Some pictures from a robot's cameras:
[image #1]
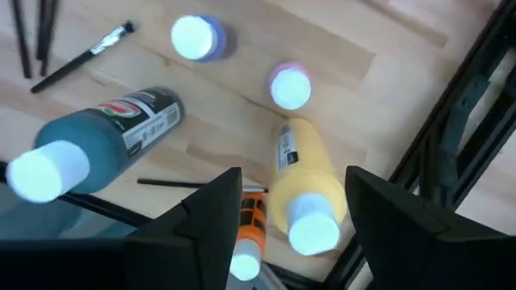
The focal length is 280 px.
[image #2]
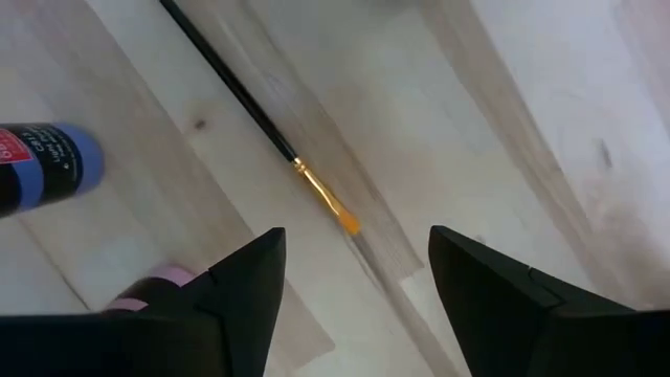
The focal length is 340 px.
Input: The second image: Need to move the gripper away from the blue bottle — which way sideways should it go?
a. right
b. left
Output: a
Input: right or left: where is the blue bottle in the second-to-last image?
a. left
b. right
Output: a
